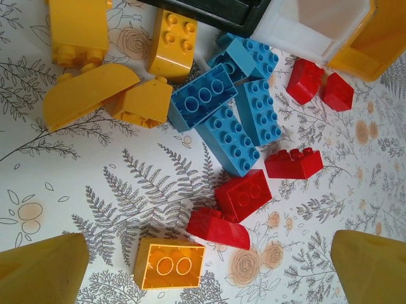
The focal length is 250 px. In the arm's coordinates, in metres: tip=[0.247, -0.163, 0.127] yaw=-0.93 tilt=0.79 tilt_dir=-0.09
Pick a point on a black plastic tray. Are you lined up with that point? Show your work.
Black plastic tray: at (216, 13)
Spot straight below the gripper: (126, 210)
Gap right in the image ≈ 0.057 m
Gap up in the image ≈ 0.158 m
Image right, in the arm's axes = (cos(yaw), sin(yaw)) = (cos(-0.93), sin(-0.93)) = (0.598, -0.802)
Image up, in the arm's axes = (-sin(yaw), cos(yaw)) = (0.802, 0.598)
Move = gap right × image right + gap up × image up = 0.057 × (0.598, -0.802) + 0.158 × (0.802, 0.598) = (0.161, 0.049) m
New position = tip + move = (0.247, -0.163) + (0.161, 0.049) = (0.408, -0.114) m
Length of the move = √(0.161² + 0.049²) = 0.168 m
Lined up (within 0.02 m)? 0.168 ≥ 0.02, so no
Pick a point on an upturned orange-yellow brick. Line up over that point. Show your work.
Upturned orange-yellow brick: at (170, 263)
Spot straight below the gripper: (126, 210)
Gap right in the image ≈ 0.028 m
Gap up in the image ≈ -0.040 m
Image right, in the arm's axes = (cos(yaw), sin(yaw)) = (cos(-0.93), sin(-0.93)) = (0.598, -0.802)
Image up, in the arm's axes = (-sin(yaw), cos(yaw)) = (0.802, 0.598)
Move = gap right × image right + gap up × image up = 0.028 × (0.598, -0.802) + (-0.040) × (0.802, 0.598) = (-0.015, -0.046) m
New position = tip + move = (0.247, -0.163) + (-0.015, -0.046) = (0.232, -0.209) m
Length of the move = √((-0.015)² + (-0.046)²) = 0.048 m
Lined up to begin with (within 0.02 m)? 0.048 ≥ 0.02, so no
